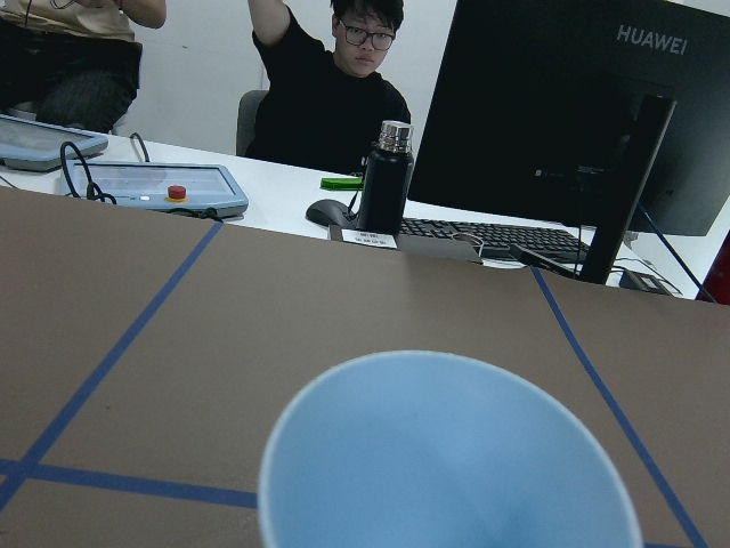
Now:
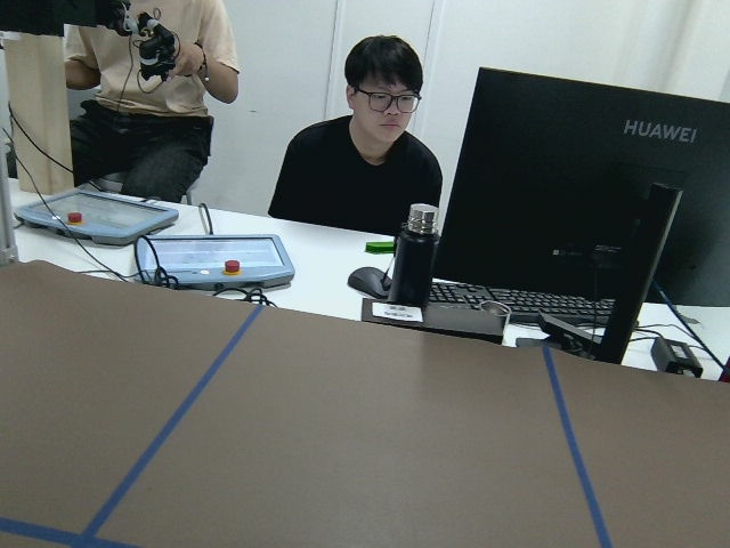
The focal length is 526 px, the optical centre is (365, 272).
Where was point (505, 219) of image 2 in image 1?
[489, 134]
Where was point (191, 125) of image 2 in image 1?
[115, 49]
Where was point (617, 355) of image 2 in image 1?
[602, 277]
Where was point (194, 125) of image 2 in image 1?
[119, 49]
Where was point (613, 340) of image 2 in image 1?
[595, 263]
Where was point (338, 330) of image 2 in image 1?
[311, 249]
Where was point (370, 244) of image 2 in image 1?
[326, 180]
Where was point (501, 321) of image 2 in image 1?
[475, 251]
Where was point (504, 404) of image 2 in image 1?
[503, 320]
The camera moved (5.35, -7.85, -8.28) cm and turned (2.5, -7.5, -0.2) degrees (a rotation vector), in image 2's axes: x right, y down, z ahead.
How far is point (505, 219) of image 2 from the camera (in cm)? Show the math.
In image 1: (489, 134)
Lens distortion: small
Without the rotation = (489, 134) rotated by (-2.5, 7.5, 0.2) degrees = (563, 154)
Shift in y = 154 − 219 = -65 px
Pixels from centre = 154 − 272 = -118 px
Depth = (focal length × move down − pixels from centre × move ahead) ÷ shift = (526 × (-7.85) − (-118) × (-8.28)) ÷ (-65) = (-4129.1 − 977.04) ÷ (-65) = -5106.14 ÷ (-65) = 78.6 cm
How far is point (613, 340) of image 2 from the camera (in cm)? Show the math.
In image 1: (595, 263)
Lens distortion: small
Without the rotation = (595, 263) rotated by (-2.5, 7.5, 0.2) degrees = (683, 287)
Shift in x = 683 − 613 = 70 px
Pixels from centre = 683 − 365 = 318 px
Depth = (focal length × move right − pixels from centre × move ahead) ÷ shift = (526 × 5.35 − 318 × (-8.28)) ÷ 70 = (2814.1 − (-2633.04)) ÷ 70 = 5447.14 ÷ 70 = 77.8 cm
